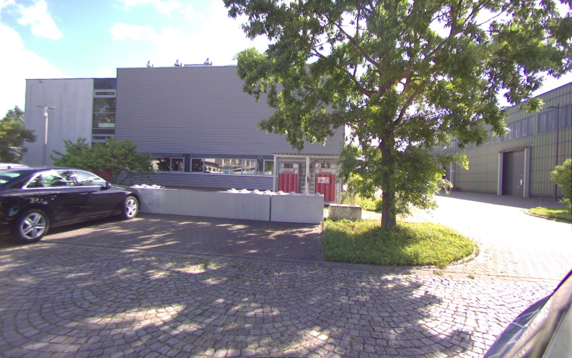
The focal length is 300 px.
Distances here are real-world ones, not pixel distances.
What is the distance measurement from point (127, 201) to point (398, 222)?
24.6 ft

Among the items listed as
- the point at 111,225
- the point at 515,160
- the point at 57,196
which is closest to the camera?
the point at 57,196

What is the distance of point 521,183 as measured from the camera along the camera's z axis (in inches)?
1300

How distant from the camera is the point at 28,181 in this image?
18.8 feet

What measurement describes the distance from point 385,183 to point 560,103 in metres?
31.7

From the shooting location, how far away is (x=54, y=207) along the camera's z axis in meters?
6.11

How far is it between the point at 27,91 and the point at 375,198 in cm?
2850

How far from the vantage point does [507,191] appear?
35356 mm

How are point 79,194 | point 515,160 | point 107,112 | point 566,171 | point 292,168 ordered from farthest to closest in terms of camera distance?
1. point 515,160
2. point 107,112
3. point 566,171
4. point 292,168
5. point 79,194

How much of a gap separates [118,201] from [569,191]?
777 inches

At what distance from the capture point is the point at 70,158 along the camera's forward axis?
15912 millimetres

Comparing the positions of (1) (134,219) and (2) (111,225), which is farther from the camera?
(1) (134,219)

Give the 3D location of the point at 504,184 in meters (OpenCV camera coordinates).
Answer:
(26.67, 1.01, 35.47)

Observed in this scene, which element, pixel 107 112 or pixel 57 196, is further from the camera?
pixel 107 112

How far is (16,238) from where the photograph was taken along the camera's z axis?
5.52 meters

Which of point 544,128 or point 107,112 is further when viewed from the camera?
point 544,128

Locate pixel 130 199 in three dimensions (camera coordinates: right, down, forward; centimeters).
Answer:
(-434, 66, 843)

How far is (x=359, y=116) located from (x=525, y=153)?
34.5 meters

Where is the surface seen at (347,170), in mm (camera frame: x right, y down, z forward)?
(1719, -140, 7788)

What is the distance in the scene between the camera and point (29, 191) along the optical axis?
570cm

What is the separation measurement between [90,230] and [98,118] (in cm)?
2009

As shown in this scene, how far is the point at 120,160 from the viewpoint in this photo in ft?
55.2

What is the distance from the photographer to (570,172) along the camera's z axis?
14540mm
